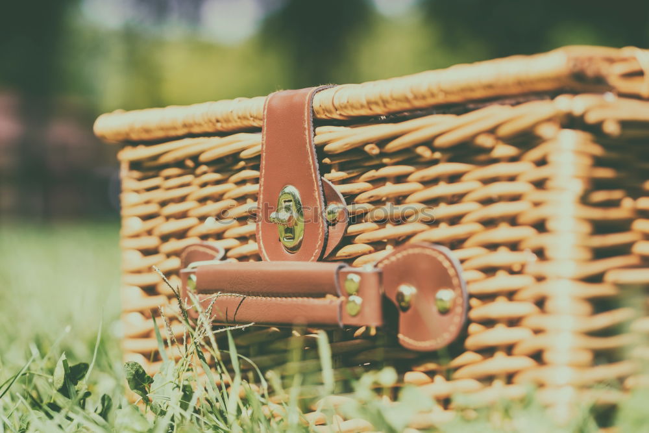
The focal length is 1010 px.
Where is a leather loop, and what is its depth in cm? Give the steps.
Position in the image: (342, 294)
Opposite edges: (182, 288), (466, 298)
Span in pixels = √((466 − 182)² + (298 − 288)²) = 284 px
Real span ≈ 13.5 cm
Distance from the camera = focal length × real span / span in pixels = 1010 × 13.5 / 284 = 48.0 cm
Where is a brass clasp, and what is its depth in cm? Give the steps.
Position in the image: (289, 219)
Opposite edges: (287, 185), (291, 252)
Span in pixels = √((291 − 287)² + (252 − 185)²) = 67 px
Real span ≈ 3.4 cm
Distance from the camera = focal length × real span / span in pixels = 1010 × 3.4 / 67 = 51.3 cm
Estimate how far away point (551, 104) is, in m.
0.43
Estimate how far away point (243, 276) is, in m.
0.51
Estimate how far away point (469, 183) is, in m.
0.46
